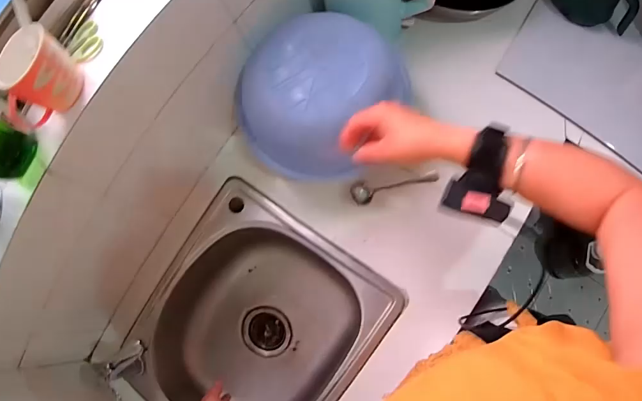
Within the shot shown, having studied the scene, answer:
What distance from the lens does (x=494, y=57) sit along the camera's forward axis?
68.2cm

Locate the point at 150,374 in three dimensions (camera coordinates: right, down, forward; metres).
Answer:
(-0.350, 0.355, 0.686)

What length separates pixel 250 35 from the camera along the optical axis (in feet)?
1.98

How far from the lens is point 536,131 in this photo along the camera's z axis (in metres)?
0.65

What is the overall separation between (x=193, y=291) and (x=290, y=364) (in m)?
0.27

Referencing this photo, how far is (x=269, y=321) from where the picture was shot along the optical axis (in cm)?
82.7

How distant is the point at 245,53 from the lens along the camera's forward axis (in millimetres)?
616

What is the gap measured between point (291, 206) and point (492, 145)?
16.38 inches

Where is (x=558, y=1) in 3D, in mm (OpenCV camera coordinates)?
(499, -419, 640)

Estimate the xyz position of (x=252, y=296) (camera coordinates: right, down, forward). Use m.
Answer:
(-0.153, 0.211, 0.838)

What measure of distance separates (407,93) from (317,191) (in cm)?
23.3

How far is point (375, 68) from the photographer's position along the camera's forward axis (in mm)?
536

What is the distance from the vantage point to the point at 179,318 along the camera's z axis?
0.83m

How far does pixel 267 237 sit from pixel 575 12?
2.758 feet

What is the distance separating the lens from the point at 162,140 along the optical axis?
1.891 ft

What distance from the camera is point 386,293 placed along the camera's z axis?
0.64 meters
